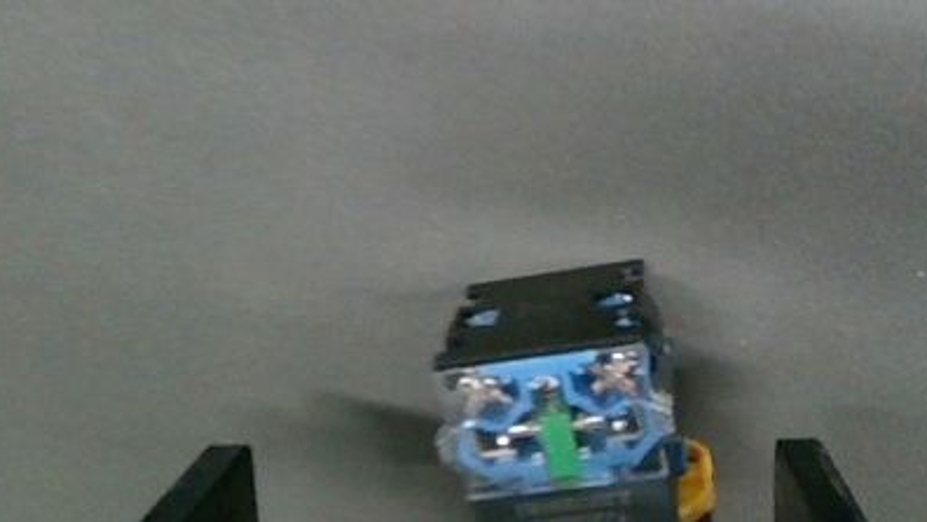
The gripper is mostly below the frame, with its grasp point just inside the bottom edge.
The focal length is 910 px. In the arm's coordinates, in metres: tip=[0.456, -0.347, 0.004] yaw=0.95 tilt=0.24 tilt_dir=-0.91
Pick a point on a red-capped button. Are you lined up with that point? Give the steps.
Red-capped button: at (562, 464)
Where the gripper would land: (519, 502)
Error right in the picture ≈ 0.010 m
Error up in the picture ≈ 0.023 m
Picture right, in the arm's axes = (cos(yaw), sin(yaw)) = (cos(0.95), sin(0.95)) = (0.582, 0.813)
Picture up, in the arm's axes = (-sin(yaw), cos(yaw)) = (-0.813, 0.582)
Move = error right * picture right + error up * picture up = 0.010 * (0.582, 0.813) + 0.023 * (-0.813, 0.582) = (-0.013, 0.022) m
New position = tip + move = (0.456, -0.347) + (-0.013, 0.022) = (0.443, -0.325) m
Length of the move = sqrt((-0.013)^2 + 0.022^2) = 0.026 m
Lined up (within 0.02 m)? 0.026 >= 0.02, so no
